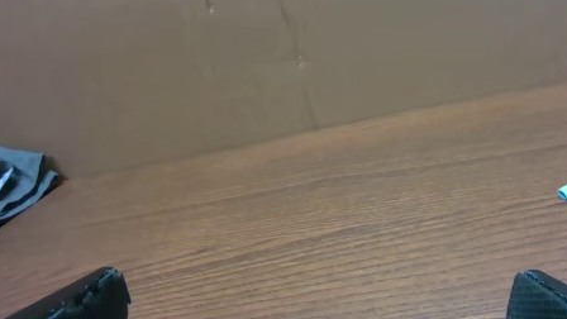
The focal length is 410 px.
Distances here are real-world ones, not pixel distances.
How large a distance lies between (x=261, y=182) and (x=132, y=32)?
299mm

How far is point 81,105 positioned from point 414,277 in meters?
0.597

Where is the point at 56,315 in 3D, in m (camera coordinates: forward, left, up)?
(0.076, 0.039, -0.027)

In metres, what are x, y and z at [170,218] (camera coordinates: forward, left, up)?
(0.544, 0.143, -0.075)

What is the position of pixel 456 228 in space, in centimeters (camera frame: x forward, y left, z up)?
(36.1, -15.6, -6.2)

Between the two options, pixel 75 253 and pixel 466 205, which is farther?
pixel 75 253

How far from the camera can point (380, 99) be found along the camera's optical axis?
0.604 m

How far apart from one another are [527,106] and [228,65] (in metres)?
0.421

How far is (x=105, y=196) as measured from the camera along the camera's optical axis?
0.672 meters

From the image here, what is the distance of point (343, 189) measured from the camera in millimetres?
476

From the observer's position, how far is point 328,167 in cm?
53.3

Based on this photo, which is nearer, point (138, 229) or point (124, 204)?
point (138, 229)

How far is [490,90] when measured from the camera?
568mm

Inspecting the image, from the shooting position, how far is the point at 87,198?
688mm

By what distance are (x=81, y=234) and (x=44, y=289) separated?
9.9 centimetres

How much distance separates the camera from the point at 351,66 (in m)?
0.587

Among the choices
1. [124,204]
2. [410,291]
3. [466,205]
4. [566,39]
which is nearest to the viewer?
[410,291]

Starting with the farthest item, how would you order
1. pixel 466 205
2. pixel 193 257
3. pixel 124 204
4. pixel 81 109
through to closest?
pixel 81 109
pixel 124 204
pixel 193 257
pixel 466 205

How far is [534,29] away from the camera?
1.693 ft

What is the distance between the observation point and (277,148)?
0.635 metres

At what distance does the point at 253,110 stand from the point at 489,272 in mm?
430

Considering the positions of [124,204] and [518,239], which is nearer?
[518,239]

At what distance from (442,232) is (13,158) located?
707mm
